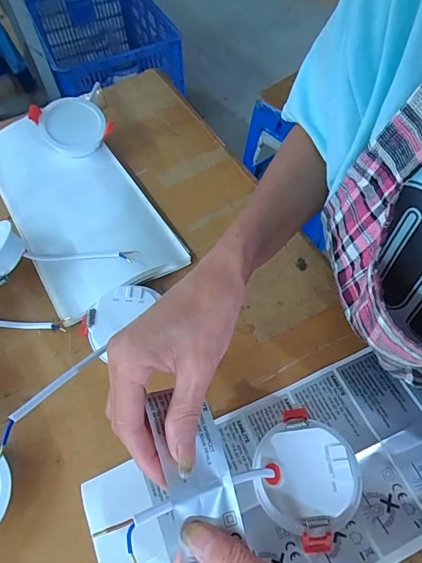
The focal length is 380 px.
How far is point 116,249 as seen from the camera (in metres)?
0.372

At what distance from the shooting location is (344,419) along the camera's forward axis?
29.5 centimetres

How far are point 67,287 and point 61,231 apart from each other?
6.9 cm

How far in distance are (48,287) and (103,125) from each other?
0.211m

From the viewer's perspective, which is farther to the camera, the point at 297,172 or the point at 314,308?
the point at 314,308

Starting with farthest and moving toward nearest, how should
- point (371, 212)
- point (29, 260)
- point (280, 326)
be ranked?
point (29, 260) > point (280, 326) > point (371, 212)

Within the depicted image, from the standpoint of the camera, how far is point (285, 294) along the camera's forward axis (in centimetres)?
35.8

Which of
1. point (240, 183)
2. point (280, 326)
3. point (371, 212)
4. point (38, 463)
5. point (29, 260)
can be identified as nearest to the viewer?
point (371, 212)

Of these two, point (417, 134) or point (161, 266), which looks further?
point (161, 266)

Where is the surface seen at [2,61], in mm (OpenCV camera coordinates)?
(-1062, -1122, 1963)

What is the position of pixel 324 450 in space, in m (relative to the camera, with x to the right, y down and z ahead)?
(0.076, 0.112, 0.256)

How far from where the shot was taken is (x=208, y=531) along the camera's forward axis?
0.674ft

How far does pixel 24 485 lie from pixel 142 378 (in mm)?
151

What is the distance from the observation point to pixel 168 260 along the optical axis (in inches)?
14.60

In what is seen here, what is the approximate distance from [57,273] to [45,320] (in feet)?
0.157

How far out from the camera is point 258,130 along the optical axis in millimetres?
1085

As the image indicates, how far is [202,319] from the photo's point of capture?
224 mm

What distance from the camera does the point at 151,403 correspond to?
235 mm

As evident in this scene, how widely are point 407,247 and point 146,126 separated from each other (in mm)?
398

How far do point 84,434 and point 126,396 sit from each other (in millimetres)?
116

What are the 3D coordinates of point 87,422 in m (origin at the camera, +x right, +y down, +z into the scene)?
(-0.097, 0.111, 0.303)

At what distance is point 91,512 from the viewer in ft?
0.885

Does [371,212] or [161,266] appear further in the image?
[161,266]
